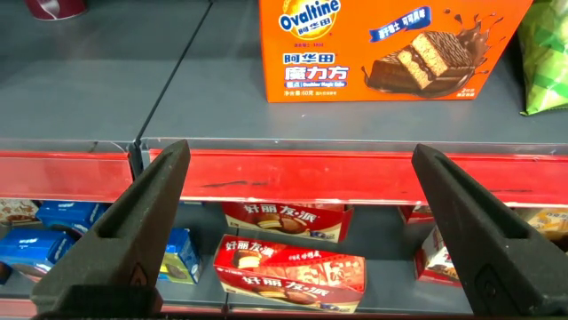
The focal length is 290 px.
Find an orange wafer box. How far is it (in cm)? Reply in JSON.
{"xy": [382, 49], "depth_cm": 21.2}
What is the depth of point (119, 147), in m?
0.22
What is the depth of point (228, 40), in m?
0.33
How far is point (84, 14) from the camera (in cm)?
39.3
